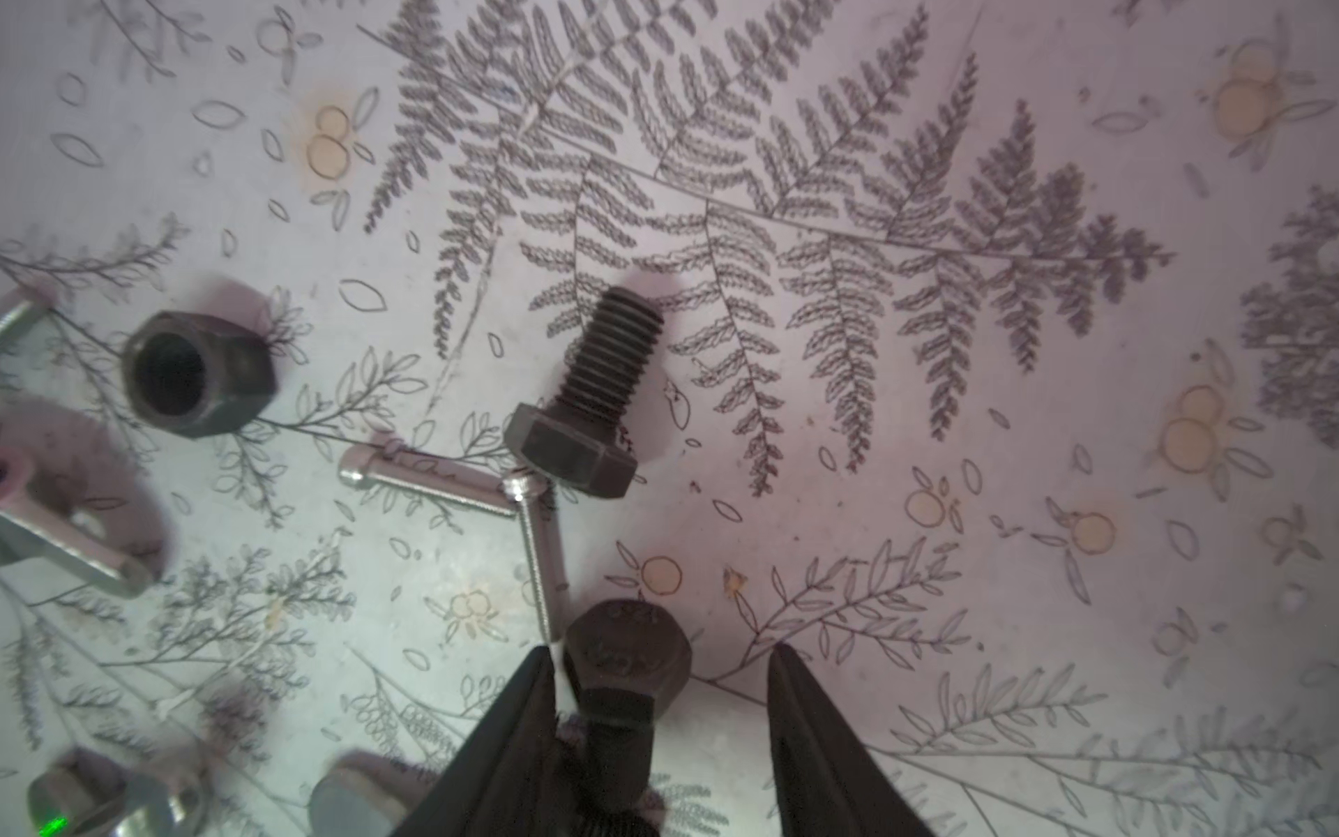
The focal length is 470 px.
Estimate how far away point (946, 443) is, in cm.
9.7
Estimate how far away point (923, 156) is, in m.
0.09
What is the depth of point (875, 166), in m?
0.09
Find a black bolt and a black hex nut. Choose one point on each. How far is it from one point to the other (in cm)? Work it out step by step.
Black bolt: at (565, 437), depth: about 7.9 cm
Black hex nut: at (197, 370), depth: about 9.8 cm
Difference across the image: about 8.2 cm
Depth difference = 9.8 - 7.9 = 1.9 cm
Distance = sqrt(difference across the image^2 + depth difference^2) = sqrt(8.2^2 + 1.9^2) = 8.4 cm
